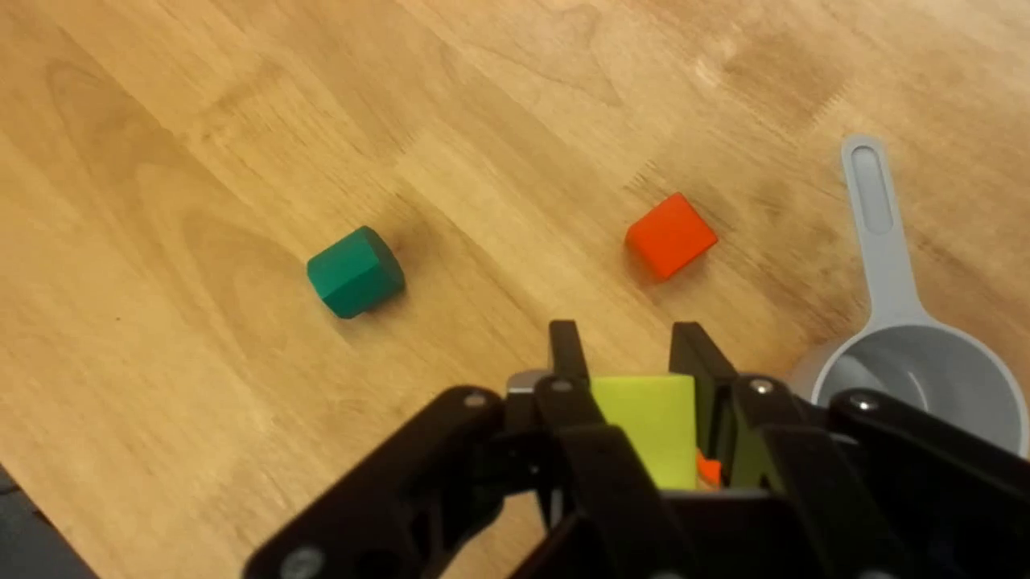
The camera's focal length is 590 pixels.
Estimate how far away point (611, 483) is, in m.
0.089
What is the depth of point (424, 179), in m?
0.345
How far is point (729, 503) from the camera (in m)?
0.094
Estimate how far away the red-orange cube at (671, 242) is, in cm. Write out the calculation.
Real size: about 3.4 cm
Endpoints: (647, 212), (688, 264)
Size in pixels = sqrt((688 - 647)^2 + (264 - 212)^2) = 66 px
Depth = focal length * real size / size in pixels = 590 * 3.4 / 66 = 30.4 cm
